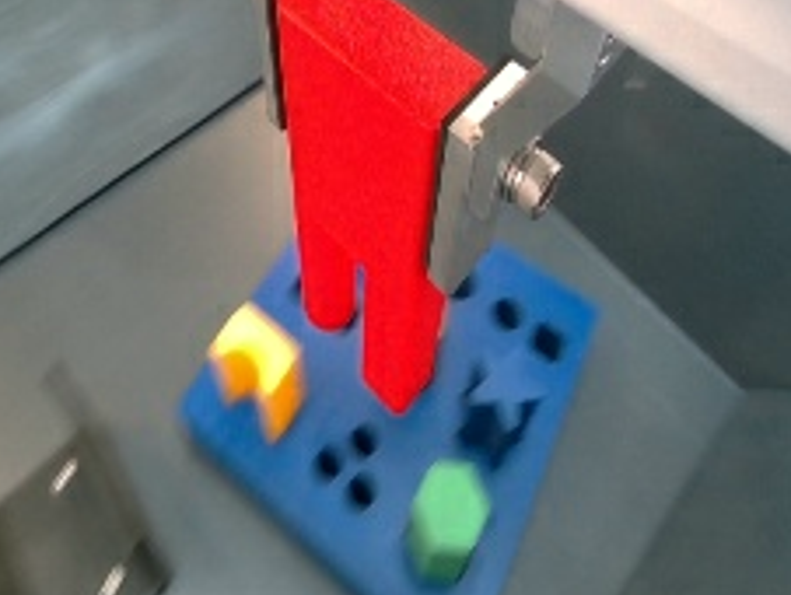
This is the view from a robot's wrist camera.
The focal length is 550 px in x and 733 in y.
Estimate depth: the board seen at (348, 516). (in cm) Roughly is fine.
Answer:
35
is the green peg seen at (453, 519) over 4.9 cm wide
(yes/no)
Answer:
no
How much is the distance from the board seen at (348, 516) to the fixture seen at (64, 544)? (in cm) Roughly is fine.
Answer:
21
